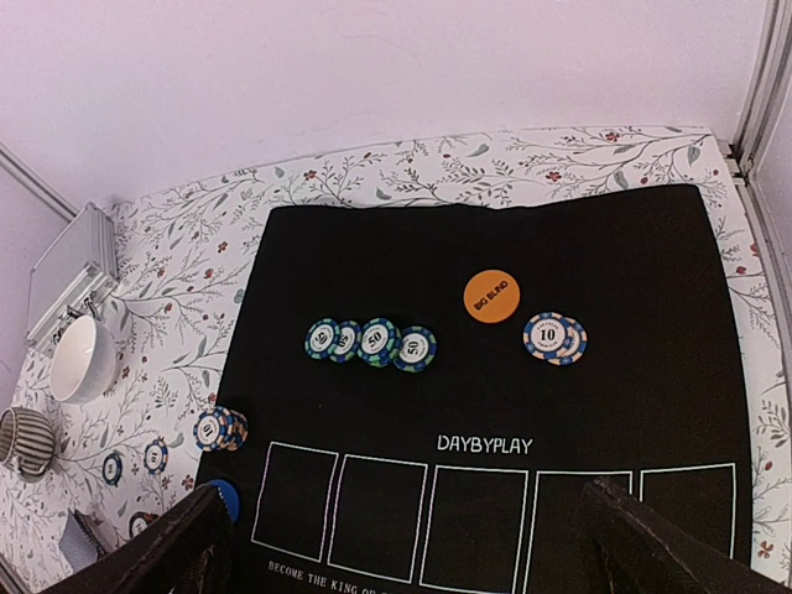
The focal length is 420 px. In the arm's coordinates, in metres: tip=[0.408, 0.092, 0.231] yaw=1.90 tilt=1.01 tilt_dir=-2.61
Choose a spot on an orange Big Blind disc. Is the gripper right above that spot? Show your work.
Orange Big Blind disc: at (490, 297)
Where the gripper would land: (495, 514)
Gap right in the image ≈ 0.013 m
Gap up in the image ≈ 0.175 m
Image right, in the arm's axes = (cos(yaw), sin(yaw)) = (cos(1.90), sin(1.90)) = (-0.323, 0.946)
Image up, in the arm's axes = (-sin(yaw), cos(yaw)) = (-0.946, -0.323)
Move = gap right × image right + gap up × image up = 0.013 × (-0.323, 0.946) + 0.175 × (-0.946, -0.323) = (-0.170, -0.044) m
New position = tip + move = (0.408, 0.092) + (-0.170, -0.044) = (0.238, 0.048) m
Distance to move = √((-0.170)² + (-0.044)²) = 0.176 m
Lined up (within 0.02 m)? 0.176 ≥ 0.02, so no
